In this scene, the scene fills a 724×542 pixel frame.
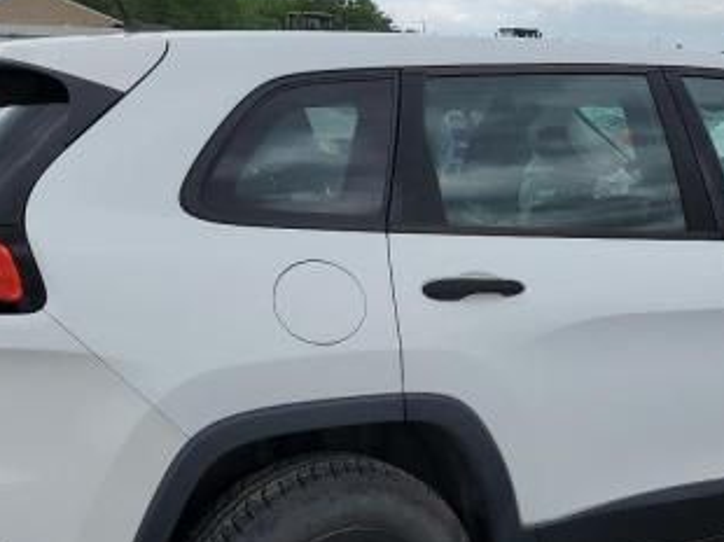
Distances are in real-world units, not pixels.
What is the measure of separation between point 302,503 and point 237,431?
0.22 metres

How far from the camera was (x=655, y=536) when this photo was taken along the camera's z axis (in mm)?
3093

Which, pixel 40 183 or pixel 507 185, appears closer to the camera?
pixel 40 183

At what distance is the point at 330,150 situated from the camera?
2.77 m

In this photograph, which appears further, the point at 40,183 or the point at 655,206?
the point at 655,206

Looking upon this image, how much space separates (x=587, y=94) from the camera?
3.16m

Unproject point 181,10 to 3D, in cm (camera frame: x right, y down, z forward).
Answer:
(-872, -1262, 5993)

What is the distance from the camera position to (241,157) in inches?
105

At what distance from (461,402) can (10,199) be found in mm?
1055

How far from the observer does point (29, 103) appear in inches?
103

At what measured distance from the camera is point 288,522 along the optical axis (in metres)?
2.54

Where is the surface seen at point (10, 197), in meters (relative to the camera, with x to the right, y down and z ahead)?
(-0.70, -0.14, 2.45)

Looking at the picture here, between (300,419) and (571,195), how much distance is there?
959mm

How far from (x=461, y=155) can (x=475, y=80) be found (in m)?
0.23

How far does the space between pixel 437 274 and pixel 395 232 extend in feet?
0.45

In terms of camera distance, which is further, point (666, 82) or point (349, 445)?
point (666, 82)

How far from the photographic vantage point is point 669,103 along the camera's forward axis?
10.6 ft

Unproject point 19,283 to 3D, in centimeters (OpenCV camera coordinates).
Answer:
(-66, 3, 238)

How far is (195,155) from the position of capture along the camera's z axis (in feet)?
8.55

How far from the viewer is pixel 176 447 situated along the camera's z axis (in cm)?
245

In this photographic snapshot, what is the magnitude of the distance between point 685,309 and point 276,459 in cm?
112
